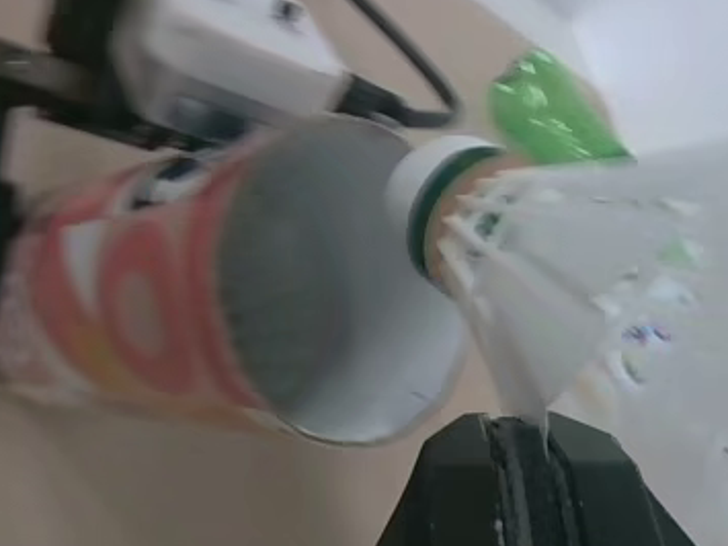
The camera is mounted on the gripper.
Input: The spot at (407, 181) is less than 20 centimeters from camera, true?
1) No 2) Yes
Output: 2
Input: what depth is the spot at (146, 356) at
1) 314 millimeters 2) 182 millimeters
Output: 2
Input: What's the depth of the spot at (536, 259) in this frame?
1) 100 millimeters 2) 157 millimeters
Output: 1
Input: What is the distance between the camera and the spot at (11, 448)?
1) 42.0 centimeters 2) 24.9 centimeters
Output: 2
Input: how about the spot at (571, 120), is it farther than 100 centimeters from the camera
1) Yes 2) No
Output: 2
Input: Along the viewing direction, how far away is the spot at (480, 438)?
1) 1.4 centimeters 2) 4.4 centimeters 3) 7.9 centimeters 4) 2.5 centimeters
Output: 3
